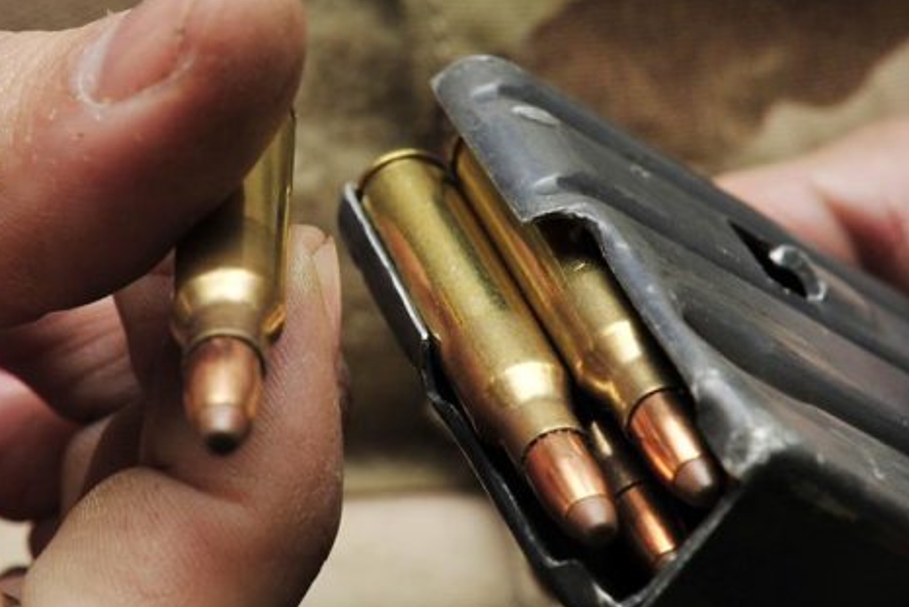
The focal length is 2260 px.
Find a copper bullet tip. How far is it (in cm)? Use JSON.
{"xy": [572, 486], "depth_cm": 24.3}
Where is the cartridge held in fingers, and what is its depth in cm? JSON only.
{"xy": [233, 297], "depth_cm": 23.9}
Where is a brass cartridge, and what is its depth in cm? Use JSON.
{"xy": [488, 338], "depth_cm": 25.9}
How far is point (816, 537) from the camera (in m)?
0.24
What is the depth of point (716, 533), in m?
0.23
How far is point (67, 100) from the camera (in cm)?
24.0
